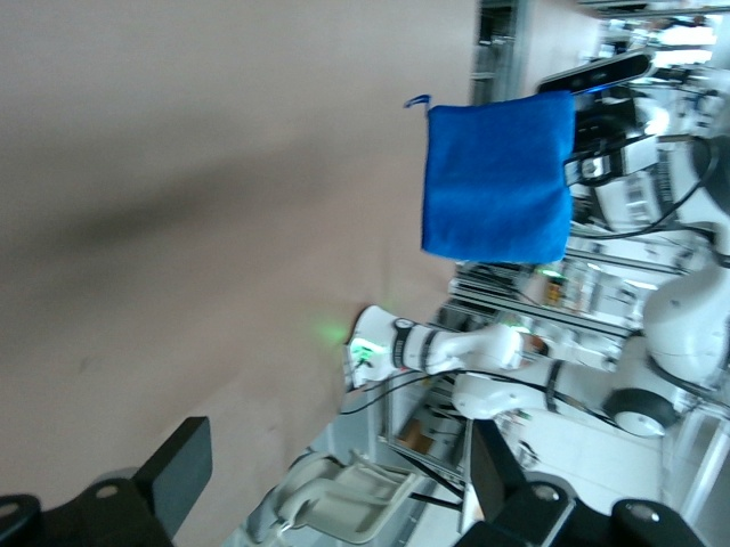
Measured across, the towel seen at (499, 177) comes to 10.2 cm.
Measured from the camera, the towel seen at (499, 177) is 32.6 cm away.
